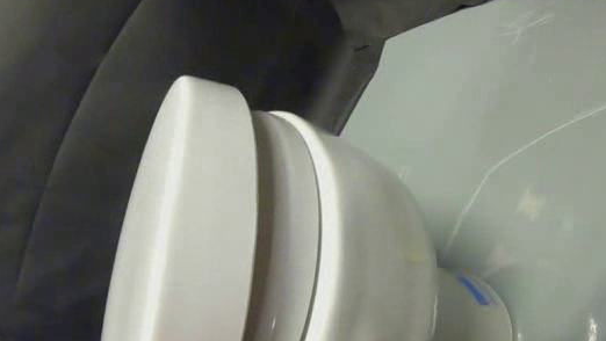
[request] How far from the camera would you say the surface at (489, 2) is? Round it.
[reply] About 50 cm
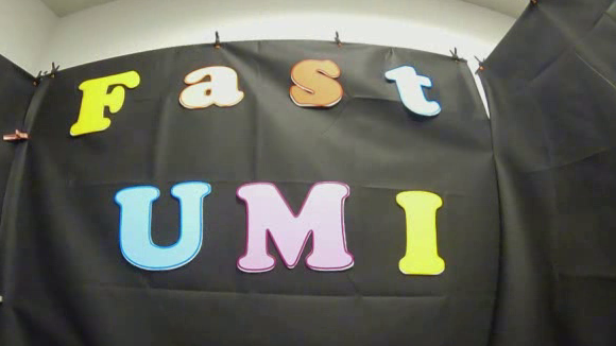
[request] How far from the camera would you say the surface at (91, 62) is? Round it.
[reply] About 147 cm
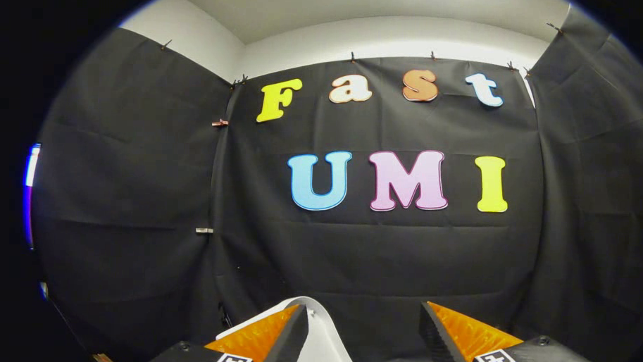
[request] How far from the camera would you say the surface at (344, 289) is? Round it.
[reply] About 89 cm
